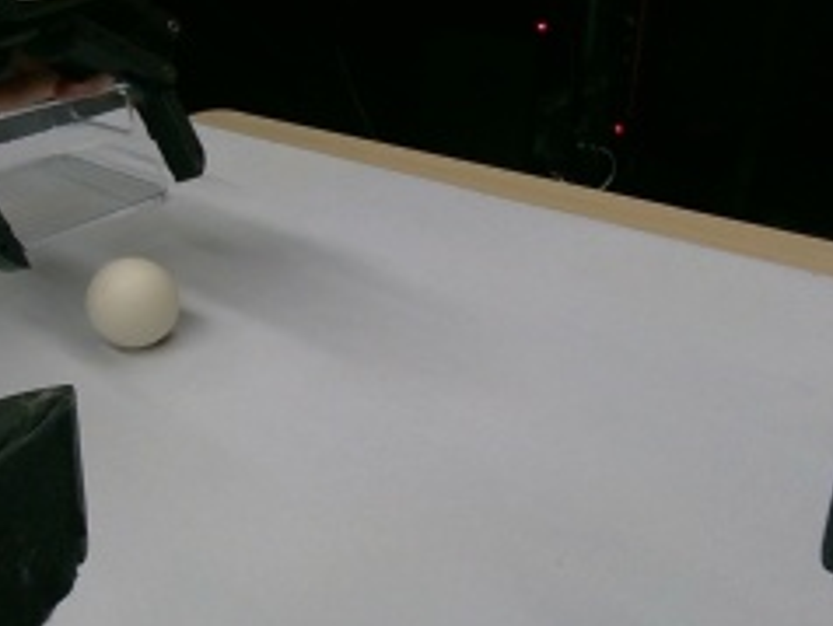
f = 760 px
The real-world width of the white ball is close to 3.7 cm.
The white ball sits 32.6 cm from the camera.
